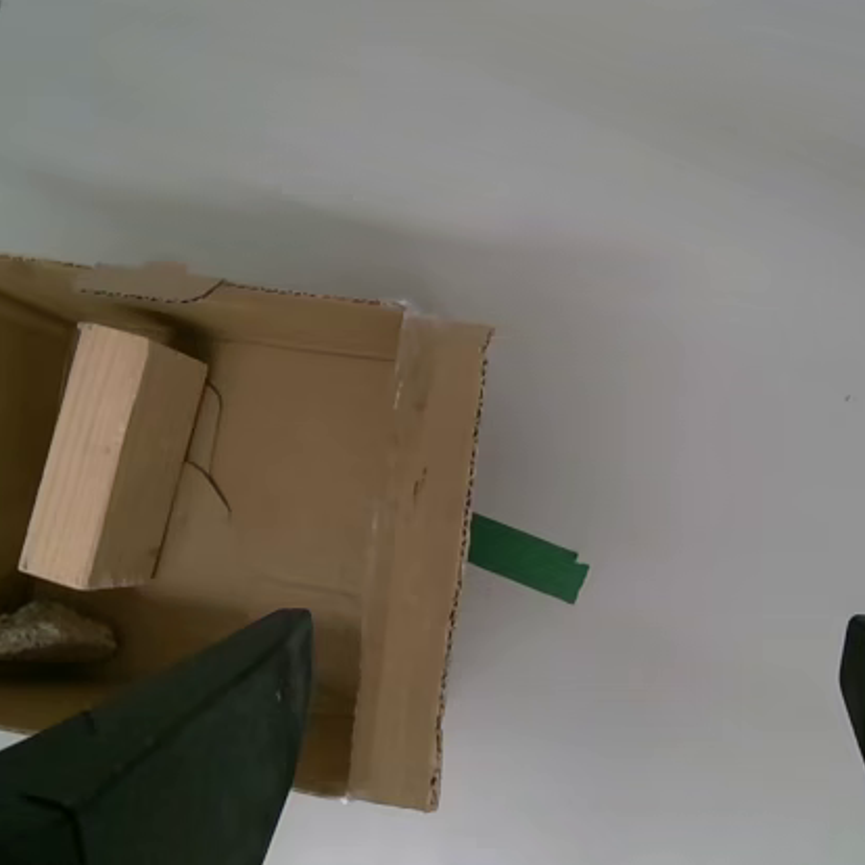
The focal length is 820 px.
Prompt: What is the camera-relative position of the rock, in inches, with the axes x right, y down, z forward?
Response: (-9.1, 2.5, 15.6)

